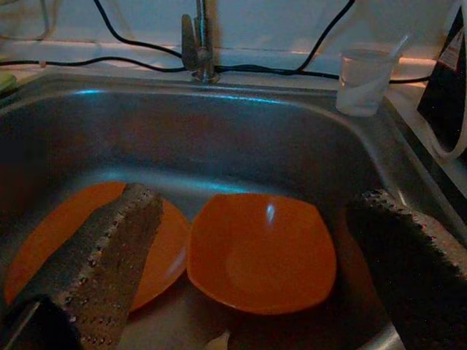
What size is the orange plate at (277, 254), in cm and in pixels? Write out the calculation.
Actual size ≈ 17.9 cm
Opposite edges: (188, 251), (335, 257)
Apparent size = sqrt((335 - 188)^2 + (257 - 251)^2) = 147 px
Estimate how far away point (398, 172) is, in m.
0.275
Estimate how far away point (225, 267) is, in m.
0.388
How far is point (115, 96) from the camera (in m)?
0.441
